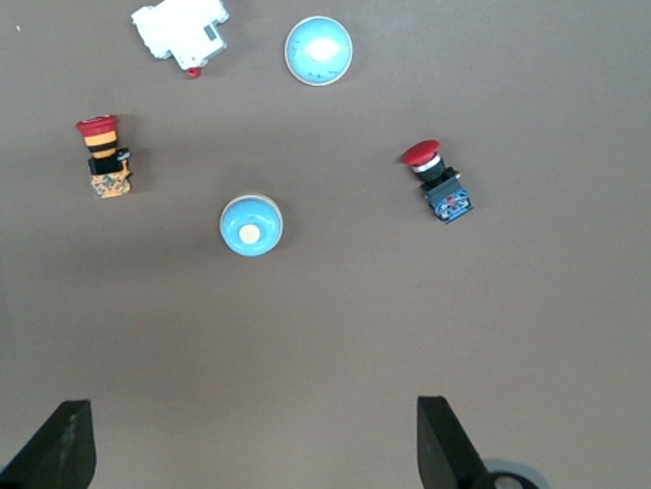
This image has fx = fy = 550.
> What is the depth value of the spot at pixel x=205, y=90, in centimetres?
I'd say 52.8 cm.
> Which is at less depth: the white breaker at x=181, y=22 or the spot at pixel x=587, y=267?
The white breaker at x=181, y=22, I think.
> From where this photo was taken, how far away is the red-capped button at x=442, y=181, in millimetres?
Looks like 540 mm.
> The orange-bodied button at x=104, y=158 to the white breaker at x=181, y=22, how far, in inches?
About 5.9 in apart.
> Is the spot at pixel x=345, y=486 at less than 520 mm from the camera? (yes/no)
No
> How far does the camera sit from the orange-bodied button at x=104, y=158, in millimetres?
Estimated at 515 mm.
